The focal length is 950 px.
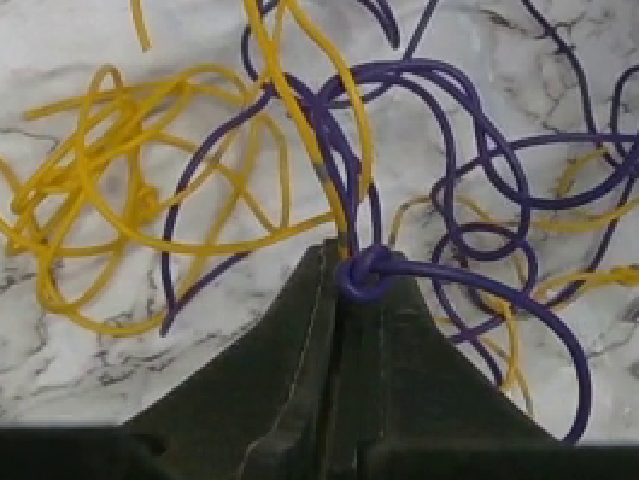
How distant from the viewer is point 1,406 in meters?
0.229

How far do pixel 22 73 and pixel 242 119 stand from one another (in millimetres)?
54

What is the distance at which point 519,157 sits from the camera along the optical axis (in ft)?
0.837

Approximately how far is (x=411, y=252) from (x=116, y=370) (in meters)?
0.079

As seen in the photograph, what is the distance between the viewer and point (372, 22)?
249 mm

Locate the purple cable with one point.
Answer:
(430, 83)

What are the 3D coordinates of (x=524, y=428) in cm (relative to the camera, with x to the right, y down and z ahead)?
(1.8, 1.6, 8.2)

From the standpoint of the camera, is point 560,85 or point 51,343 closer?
point 51,343

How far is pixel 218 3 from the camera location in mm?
242

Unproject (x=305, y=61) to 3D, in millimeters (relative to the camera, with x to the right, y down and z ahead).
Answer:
(-4, -47, 245)

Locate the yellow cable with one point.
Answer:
[107, 172]

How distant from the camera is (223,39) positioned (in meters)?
0.242

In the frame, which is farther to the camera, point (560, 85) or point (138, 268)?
point (560, 85)

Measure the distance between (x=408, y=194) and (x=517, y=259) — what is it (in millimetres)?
35

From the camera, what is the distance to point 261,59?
243mm

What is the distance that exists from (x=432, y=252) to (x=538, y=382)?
0.045 meters

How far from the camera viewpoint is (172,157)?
0.238 meters

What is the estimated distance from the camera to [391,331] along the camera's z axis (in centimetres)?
10.6
